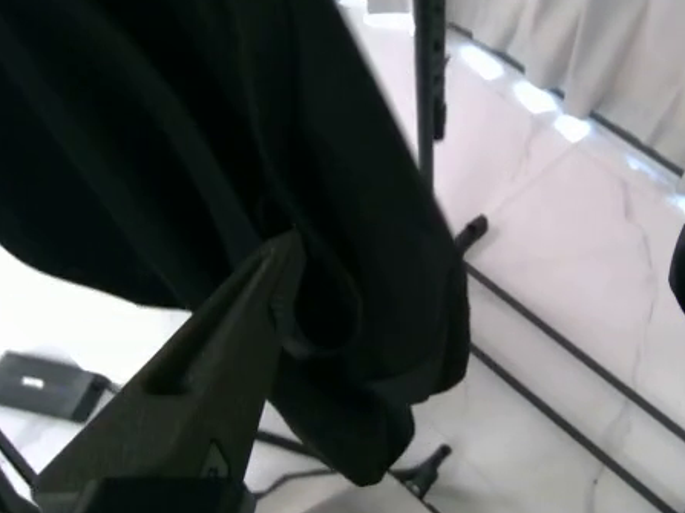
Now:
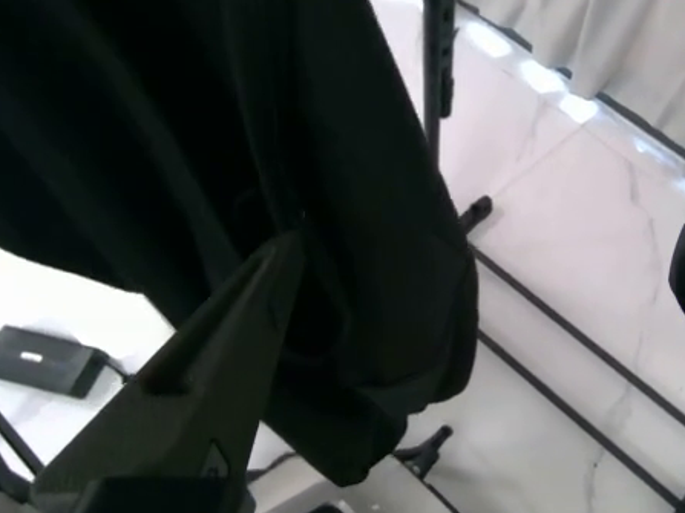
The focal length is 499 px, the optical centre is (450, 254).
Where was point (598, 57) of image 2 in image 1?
[589, 77]
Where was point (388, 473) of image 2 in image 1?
[387, 493]
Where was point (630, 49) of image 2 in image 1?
[620, 70]
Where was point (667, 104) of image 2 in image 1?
[658, 123]
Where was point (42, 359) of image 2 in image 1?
[43, 384]
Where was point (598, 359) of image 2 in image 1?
[596, 375]
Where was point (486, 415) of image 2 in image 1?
[485, 434]
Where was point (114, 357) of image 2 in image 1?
[114, 382]
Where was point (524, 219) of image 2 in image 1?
[520, 238]
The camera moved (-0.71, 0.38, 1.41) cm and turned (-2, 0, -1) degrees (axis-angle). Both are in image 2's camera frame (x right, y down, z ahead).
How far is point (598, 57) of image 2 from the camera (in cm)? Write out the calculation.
Match in image 1: (589, 77)
Lens distortion: small
With the camera's turn undone = (589, 77) rotated by (2, 0, 1) degrees = (594, 60)
Disparity in x = 594 - 598 = -4 px, too small to triangulate
Depth ≈ 130.1 cm
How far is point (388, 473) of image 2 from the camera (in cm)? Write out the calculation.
Match in image 1: (387, 493)
Lens distortion: small
With the camera's turn undone = (387, 493) rotated by (2, 0, 1) degrees = (384, 471)
Disparity in x = 384 - 388 = -4 px, too small to triangulate
Depth ≈ 69.5 cm
